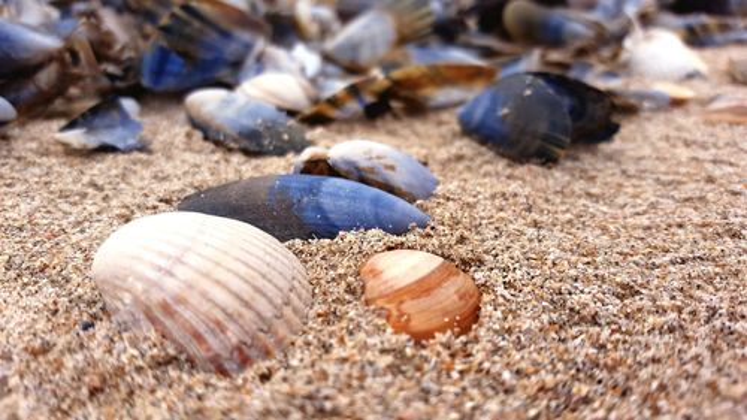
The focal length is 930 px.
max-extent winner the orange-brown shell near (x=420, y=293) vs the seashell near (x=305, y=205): The seashell.
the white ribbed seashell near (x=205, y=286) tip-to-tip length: 35 mm.
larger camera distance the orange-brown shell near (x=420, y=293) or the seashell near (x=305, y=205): The seashell.
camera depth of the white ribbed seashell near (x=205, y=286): 149 mm.
